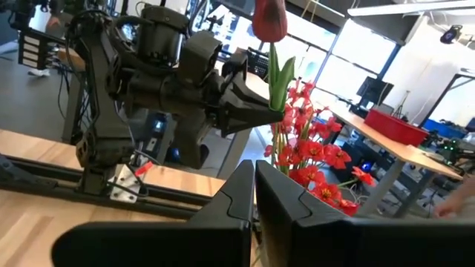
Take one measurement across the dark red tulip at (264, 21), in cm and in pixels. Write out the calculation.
Physical span ≈ 3.0 cm
Edge pixels: (251, 21), (286, 21)
Span in the image = 286 − 251 = 35 px
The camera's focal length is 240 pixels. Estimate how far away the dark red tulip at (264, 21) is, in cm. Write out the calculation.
Distance from the camera = focal length × physical span / span in the image = 240 × 3.0 / 35 = 20.6 cm
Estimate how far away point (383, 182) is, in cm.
241.9
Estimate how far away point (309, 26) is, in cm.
449.9
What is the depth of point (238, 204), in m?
0.066
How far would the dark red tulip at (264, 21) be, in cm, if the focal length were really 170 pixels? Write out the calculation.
Distance from the camera = focal length × physical span / span in the image = 170 × 3.0 / 35 = 14.6 cm
